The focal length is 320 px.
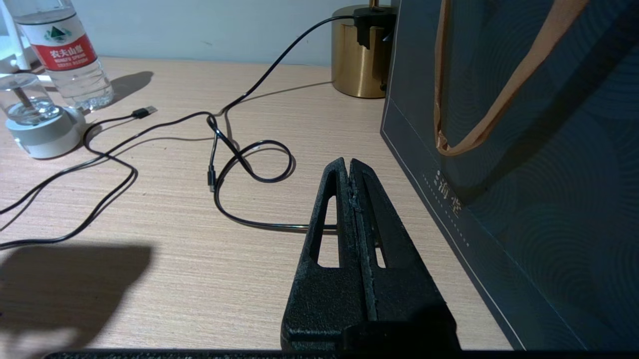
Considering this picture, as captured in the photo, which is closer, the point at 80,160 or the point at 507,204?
the point at 507,204

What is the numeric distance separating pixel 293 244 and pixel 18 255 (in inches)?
9.45

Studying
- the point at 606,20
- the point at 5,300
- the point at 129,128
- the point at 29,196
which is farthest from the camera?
the point at 129,128

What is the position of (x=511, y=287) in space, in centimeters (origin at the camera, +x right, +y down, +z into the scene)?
(12.2, 6.8, 20.7)

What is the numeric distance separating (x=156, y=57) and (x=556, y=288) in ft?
2.200

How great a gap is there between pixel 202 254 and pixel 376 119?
275 mm

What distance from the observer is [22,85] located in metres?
0.340

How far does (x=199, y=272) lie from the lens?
260 mm

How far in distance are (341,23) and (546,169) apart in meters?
0.347

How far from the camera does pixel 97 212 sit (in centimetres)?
31.1

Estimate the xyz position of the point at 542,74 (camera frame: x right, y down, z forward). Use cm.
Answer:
(10.9, -5.3, 15.8)

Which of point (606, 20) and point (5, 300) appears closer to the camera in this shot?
point (606, 20)

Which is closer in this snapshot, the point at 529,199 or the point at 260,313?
the point at 529,199

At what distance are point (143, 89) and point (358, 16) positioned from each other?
1.128 feet

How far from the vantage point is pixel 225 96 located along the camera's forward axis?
1.574ft

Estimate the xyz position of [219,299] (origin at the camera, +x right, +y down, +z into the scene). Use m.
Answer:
(-0.079, 0.089, 0.243)

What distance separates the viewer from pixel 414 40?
10.93 inches

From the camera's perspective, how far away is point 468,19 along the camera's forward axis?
0.665 ft

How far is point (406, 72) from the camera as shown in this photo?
0.302 metres

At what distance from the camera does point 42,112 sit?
1.168 ft

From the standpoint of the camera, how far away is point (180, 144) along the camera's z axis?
0.394 meters

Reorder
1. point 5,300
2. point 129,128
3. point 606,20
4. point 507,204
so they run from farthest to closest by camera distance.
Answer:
point 129,128, point 5,300, point 507,204, point 606,20

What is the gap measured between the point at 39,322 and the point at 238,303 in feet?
0.472
